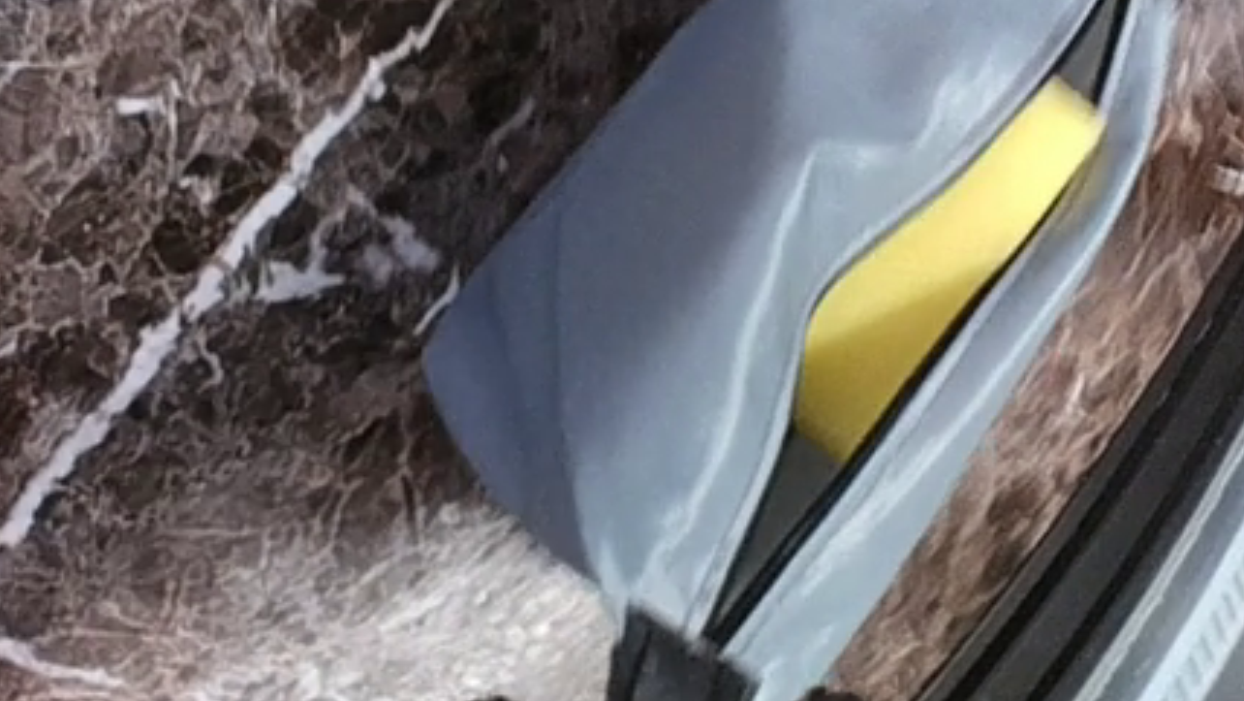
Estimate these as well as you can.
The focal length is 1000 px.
Operator: For a person standing opposite the camera and facing it, which side of the grey pouch is the yellow block at column 887, row 309 on from their point of view, right or left?
Robot: left
Operator: Starting at the grey pouch in the picture, which direction, left or right, leads horizontally to the yellow block at column 887, row 309?
Robot: right
